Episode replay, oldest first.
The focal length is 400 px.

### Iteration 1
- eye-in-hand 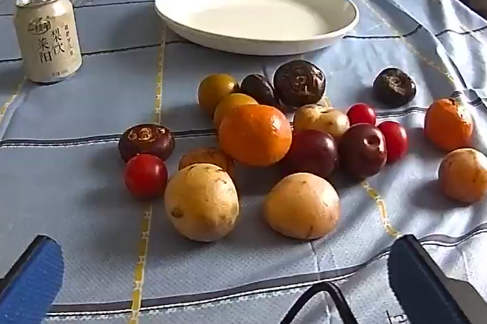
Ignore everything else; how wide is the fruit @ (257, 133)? 4.8 cm
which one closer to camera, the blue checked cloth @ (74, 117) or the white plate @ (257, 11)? the blue checked cloth

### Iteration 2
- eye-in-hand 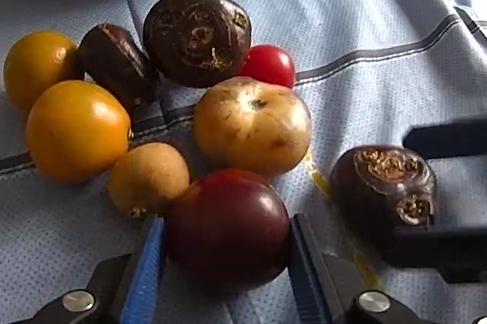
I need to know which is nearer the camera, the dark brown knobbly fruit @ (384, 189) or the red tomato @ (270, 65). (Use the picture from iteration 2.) the dark brown knobbly fruit
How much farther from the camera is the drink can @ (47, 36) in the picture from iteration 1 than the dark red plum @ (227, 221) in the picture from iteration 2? 25.4 cm
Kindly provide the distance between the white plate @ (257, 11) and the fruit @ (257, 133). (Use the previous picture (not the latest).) 32.7 cm
